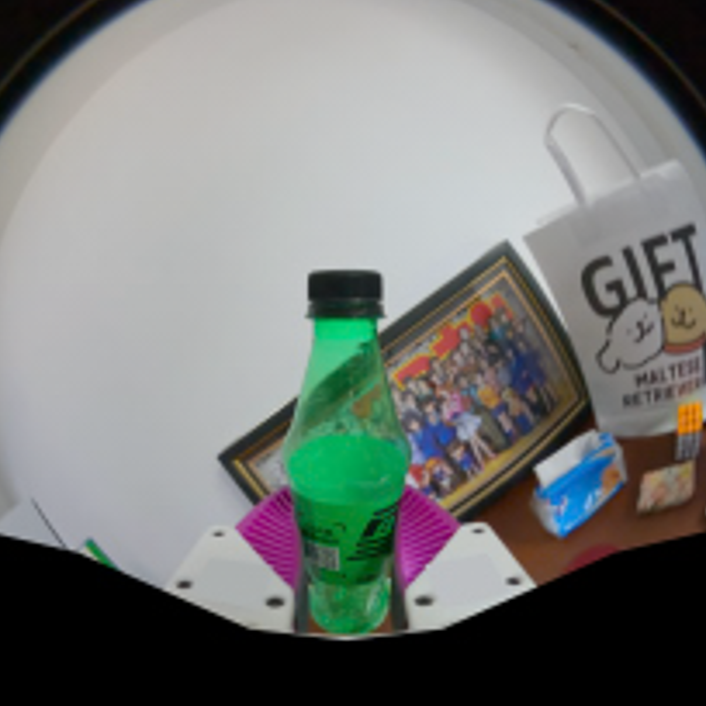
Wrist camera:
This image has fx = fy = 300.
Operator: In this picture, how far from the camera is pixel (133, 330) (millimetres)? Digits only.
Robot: 509
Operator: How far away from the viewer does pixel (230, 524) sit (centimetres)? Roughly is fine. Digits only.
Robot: 54
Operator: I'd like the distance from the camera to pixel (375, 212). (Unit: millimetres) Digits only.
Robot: 496
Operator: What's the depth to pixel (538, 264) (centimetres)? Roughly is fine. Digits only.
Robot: 32
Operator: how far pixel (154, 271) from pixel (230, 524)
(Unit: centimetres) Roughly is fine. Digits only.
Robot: 56
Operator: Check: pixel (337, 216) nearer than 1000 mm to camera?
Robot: Yep
